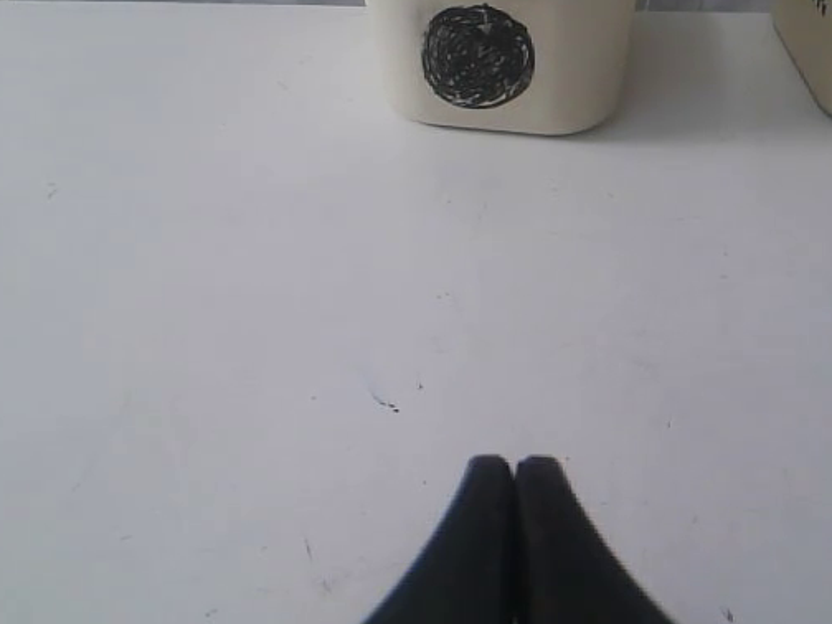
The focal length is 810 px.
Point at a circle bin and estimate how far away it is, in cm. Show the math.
Location: (502, 33)
Edge pixels: (377, 37), (628, 37)
Span in pixels = 628 - 377 = 251 px
True span ≈ 14.7 cm
Distance from the camera = focal length × true span / span in pixels = 810 × 14.7 / 251 = 47.4 cm
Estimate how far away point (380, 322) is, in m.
0.368
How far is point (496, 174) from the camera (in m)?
0.474
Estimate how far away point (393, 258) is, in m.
0.407
